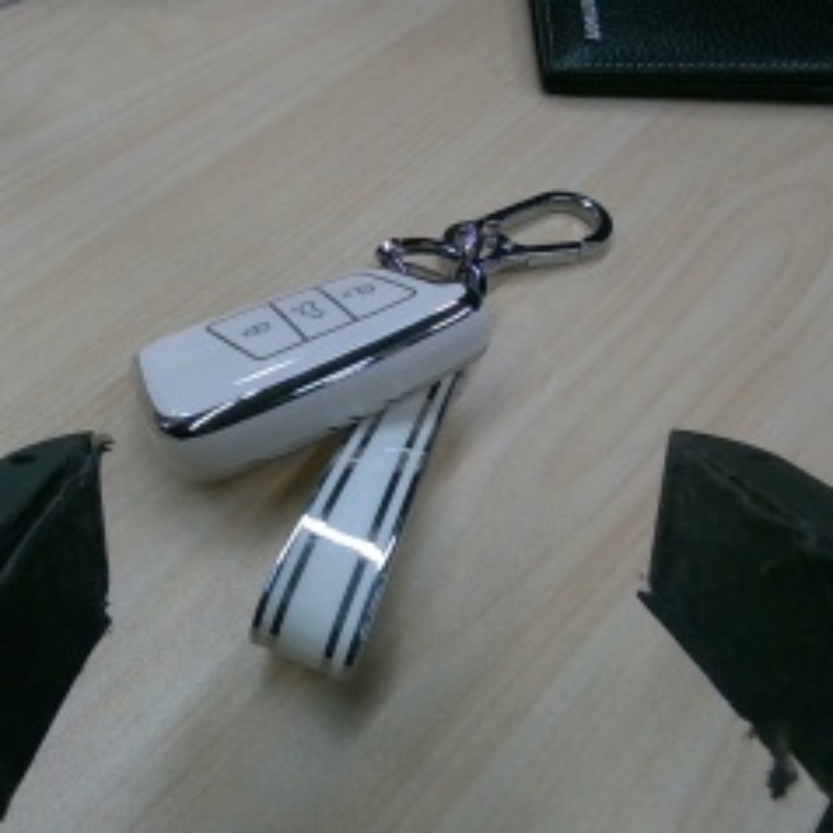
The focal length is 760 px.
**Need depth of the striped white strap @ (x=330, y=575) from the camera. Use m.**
0.120 m

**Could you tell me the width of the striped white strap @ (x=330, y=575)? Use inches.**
0.6 in

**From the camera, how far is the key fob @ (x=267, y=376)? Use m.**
0.133 m

